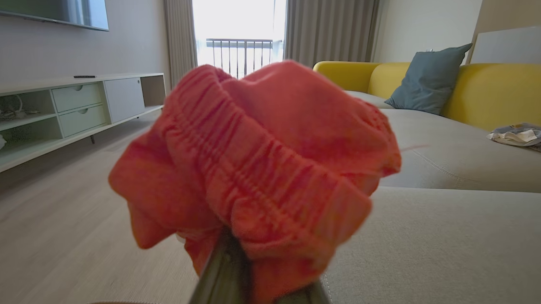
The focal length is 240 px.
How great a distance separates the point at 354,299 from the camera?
0.30 meters

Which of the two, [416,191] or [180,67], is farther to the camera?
[180,67]

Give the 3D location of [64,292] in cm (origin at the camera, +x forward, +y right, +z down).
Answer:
(63.6, -58.6, 40.2)

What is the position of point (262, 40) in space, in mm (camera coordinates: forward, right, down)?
(3341, -115, -1580)

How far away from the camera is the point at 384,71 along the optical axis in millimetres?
2267

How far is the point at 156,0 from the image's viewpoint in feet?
9.06

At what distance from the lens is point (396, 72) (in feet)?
6.76

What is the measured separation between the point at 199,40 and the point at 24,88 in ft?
8.27

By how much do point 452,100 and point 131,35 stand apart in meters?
2.77

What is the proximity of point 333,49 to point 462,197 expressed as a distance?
3259mm

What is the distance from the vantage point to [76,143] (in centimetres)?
171.0

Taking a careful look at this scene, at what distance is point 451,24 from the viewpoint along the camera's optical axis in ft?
6.25

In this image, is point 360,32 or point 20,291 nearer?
point 20,291

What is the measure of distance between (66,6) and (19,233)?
1.48m

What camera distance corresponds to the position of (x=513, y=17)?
5.343 feet

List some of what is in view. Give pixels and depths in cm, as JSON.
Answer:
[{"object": "low TV cabinet", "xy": [48, 114], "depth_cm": 120.8}, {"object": "crumpled cloth", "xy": [523, 135], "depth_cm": 81.3}, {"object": "blue cushion", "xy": [427, 79], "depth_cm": 145.4}]

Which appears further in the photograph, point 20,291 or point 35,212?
point 35,212

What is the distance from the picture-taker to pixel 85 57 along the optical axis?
5.714 ft
